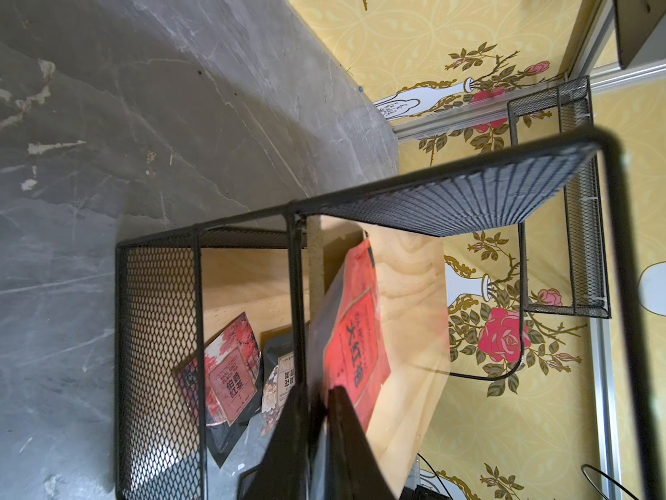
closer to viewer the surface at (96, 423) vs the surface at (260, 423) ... The surface at (96, 423)
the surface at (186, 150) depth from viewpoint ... 233 millimetres
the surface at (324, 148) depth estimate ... 446 millimetres
